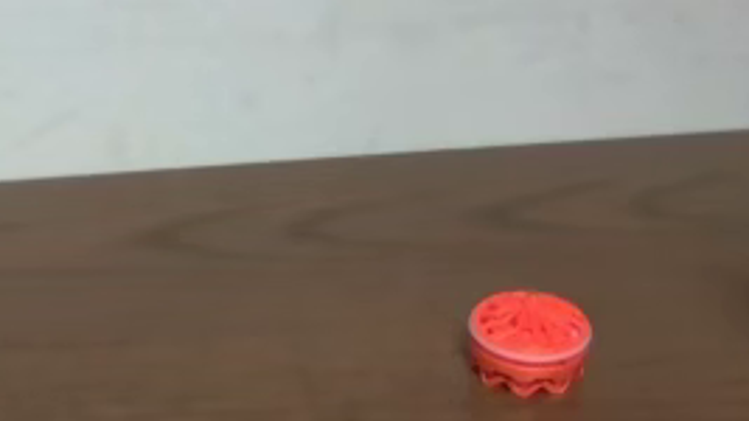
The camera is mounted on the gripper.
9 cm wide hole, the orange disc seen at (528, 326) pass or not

Yes.

